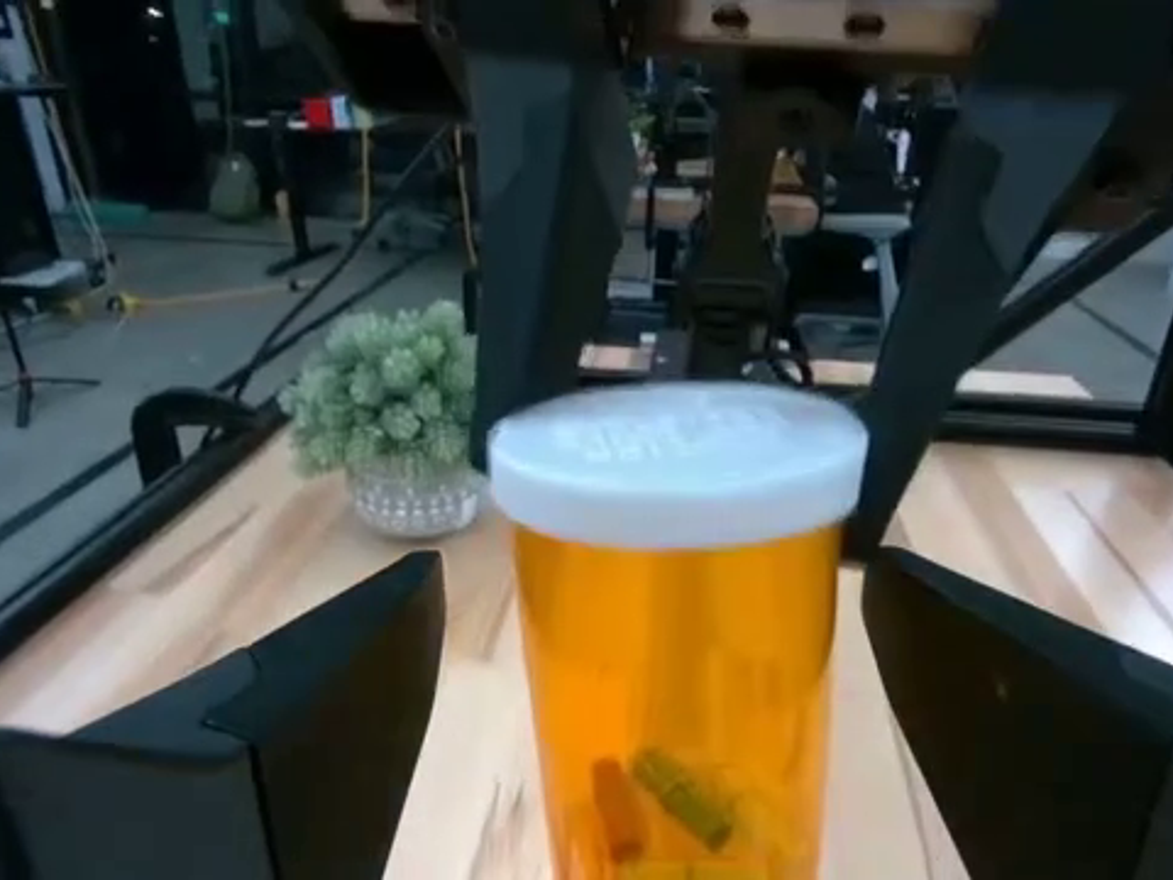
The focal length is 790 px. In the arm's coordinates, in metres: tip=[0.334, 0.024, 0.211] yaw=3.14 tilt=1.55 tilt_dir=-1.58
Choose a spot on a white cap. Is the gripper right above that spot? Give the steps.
White cap: pixel (668, 465)
Spot straight below the gripper: (662, 585)
Offset right in the image ~ -0.003 m
Offset up in the image ~ -0.019 m (as if seen from straight overhead; perspective puts the point's pixel above the landing spot)
Image right, in the arm's axes = (cos(yaw), sin(yaw)) = (cos(3.14), sin(3.14)) = (-1.000, 0.002)
Image up, in the arm's axes = (-sin(yaw), cos(yaw)) = (-0.002, -1.000)
Move = offset right * image right + offset up * image up = -0.003 * (-1.000, 0.002) + (-0.019) * (-0.002, -1.000) = (0.003, 0.019) m
New position = tip + move = (0.334, 0.024) + (0.003, 0.019) = (0.337, 0.043) m
Length of the move = sqrt(0.003**2 + 0.019**2) = 0.019 m
Lined up (within 0.02 m)? 0.019 < 0.02, so yes
